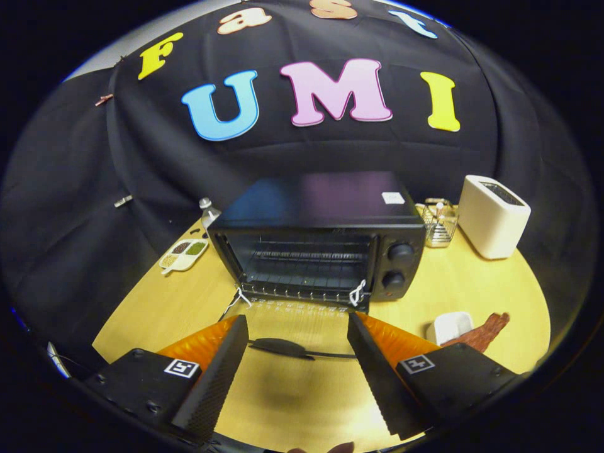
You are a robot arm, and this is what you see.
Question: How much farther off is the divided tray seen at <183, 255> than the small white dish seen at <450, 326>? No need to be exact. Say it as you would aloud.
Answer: three hundred forty millimetres

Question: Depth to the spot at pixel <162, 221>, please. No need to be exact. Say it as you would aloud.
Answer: nine hundred seven millimetres

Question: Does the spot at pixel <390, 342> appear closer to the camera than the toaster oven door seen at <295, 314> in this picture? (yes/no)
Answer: yes

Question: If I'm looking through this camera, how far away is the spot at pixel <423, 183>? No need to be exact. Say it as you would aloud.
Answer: six hundred eighty-seven millimetres

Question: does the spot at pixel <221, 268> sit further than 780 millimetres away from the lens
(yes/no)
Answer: no

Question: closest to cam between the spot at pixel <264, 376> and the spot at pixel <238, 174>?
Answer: the spot at pixel <264, 376>

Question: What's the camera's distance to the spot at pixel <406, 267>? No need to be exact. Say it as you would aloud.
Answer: two hundred sixty-five millimetres

